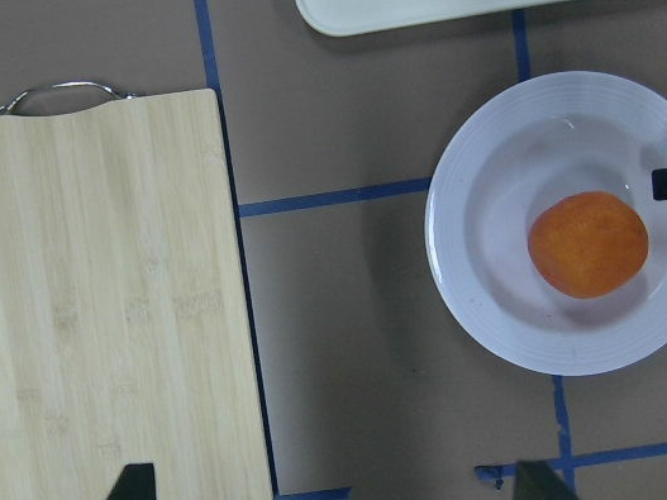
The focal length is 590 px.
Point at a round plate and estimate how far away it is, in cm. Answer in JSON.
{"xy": [563, 134], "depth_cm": 44.6}
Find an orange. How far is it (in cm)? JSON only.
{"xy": [589, 242], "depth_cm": 40.2}
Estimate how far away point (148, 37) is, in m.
0.459
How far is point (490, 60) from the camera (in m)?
0.459
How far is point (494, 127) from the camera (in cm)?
43.3
